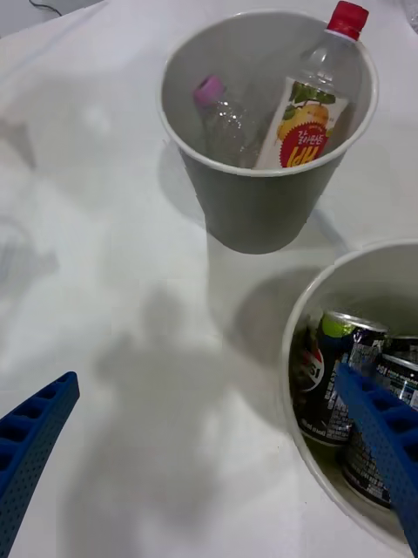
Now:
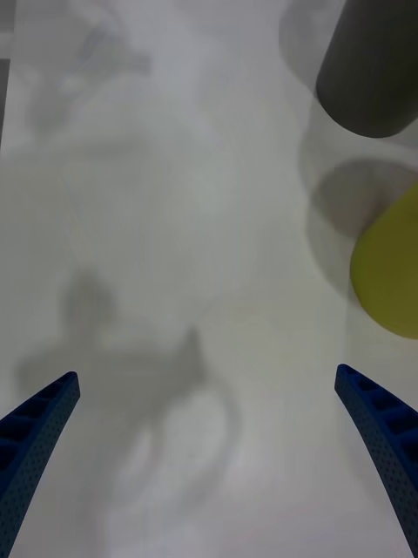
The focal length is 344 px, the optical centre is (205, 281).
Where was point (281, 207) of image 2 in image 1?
[205, 358]
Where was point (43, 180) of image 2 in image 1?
out of view
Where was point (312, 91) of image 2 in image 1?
[203, 225]
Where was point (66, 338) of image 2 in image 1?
out of view
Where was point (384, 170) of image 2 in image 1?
[291, 280]
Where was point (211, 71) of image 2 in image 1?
[109, 245]
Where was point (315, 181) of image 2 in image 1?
[229, 319]
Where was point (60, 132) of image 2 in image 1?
out of view
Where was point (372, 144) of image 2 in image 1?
[273, 256]
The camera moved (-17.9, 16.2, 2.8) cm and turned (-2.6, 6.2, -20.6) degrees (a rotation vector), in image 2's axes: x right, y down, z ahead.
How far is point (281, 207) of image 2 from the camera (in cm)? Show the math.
In image 1: (205, 358)
Lens distortion: small
Without the rotation = (205, 358) rotated by (2.6, -6.2, 20.6) degrees = (144, 331)
Shift in x = 144 - 281 = -137 px
Pixels from centre = 144 - 205 = -61 px
Depth = (focal length · move right - pixels from centre · move ahead) / shift = (344 · (-17.9) - (-61) · 2.8) / (-137) = (-6157.6 - (-170.8)) / (-137) = -5986.8 / (-137) = 43.7 cm
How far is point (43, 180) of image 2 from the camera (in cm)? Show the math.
In image 1: out of view, so can't triangulate
Depth ≈ 40.4 cm
